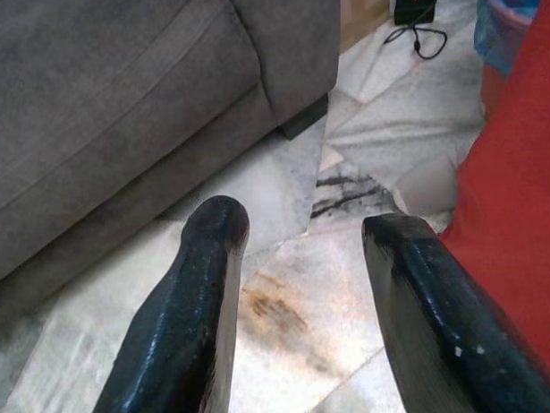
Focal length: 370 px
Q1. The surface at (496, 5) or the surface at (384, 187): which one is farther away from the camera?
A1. The surface at (384, 187)

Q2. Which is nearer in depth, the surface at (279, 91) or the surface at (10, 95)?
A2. The surface at (10, 95)

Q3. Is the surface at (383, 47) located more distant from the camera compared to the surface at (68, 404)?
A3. Yes

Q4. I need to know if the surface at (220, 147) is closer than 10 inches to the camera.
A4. No

